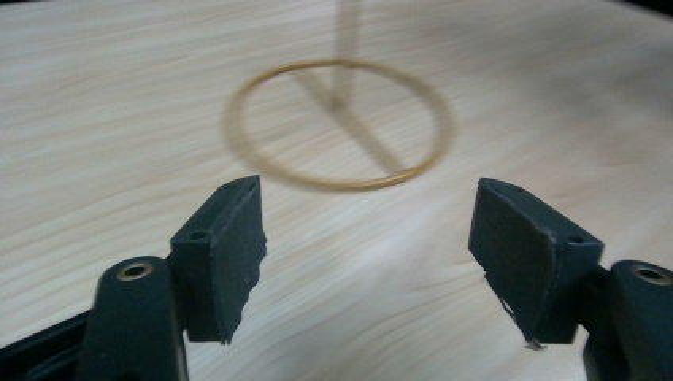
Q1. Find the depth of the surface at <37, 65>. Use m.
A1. 0.286 m

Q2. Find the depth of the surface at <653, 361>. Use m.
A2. 0.048 m

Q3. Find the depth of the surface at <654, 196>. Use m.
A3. 0.216 m

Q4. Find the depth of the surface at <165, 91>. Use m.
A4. 0.269 m

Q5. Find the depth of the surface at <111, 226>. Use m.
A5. 0.180 m

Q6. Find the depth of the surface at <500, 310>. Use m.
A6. 0.158 m

